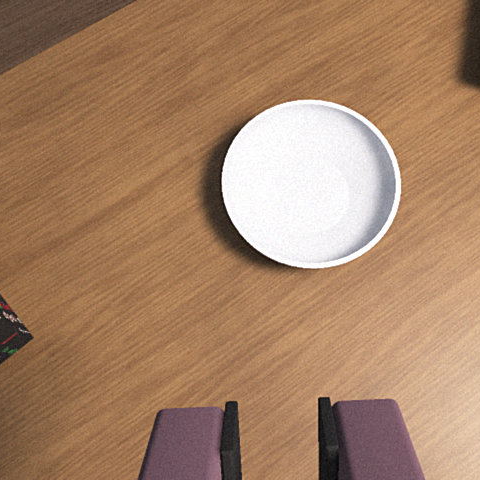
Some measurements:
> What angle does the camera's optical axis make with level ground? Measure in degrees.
74
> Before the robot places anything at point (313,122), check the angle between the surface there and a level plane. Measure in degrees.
43
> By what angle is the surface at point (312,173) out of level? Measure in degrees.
0
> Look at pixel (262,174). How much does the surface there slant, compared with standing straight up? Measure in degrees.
65
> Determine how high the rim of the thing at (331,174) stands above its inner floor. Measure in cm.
2
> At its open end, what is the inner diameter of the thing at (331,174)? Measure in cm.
9
